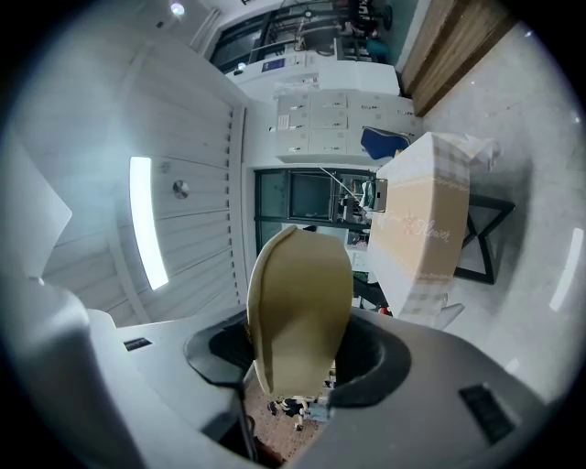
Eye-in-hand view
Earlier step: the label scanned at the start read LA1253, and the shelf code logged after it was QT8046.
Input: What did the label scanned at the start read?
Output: The label scanned at the start read LA1253.
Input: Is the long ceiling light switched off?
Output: No, the long ceiling light is on.
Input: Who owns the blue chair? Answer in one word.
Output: Unknown
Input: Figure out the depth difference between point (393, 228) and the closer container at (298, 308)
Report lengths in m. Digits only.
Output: 0.71
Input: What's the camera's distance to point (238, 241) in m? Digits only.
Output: 3.19
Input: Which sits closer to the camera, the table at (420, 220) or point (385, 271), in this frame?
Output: table at (420, 220)
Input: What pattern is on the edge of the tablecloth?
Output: A checked pattern
